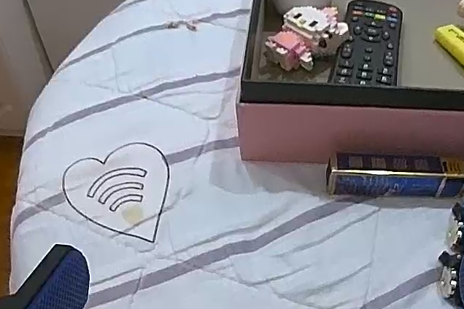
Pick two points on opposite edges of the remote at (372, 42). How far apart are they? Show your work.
Physical span ≈ 3.8 cm
Opposite edges: (346, 41), (399, 45)
Span in pixels = √((399 − 346)² + (45 − 41)²) = 53 px
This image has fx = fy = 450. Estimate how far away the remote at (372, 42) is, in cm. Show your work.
Distance from the camera = focal length × physical span / span in pixels = 450 × 3.8 / 53 = 32.3 cm
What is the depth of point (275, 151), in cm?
25.5
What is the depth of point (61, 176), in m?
0.247
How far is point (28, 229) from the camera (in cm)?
22.7
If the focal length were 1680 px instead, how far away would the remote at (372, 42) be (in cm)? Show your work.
Distance from the camera = focal length × physical span / span in pixels = 1680 × 3.8 / 53 = 120.5 cm
